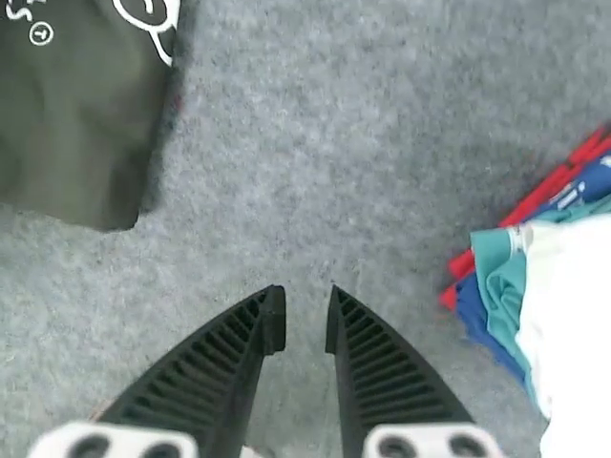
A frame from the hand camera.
Give me the range from the camera to pixel <531, 72>.

24.7 cm or so.

Compute the depth of pixel <494, 388> in camera coordinates.

Pixel <494, 388> sits about 28.6 cm away.

Judge whether pixel <110, 353> lies more than 10 cm away from the camera.

Yes

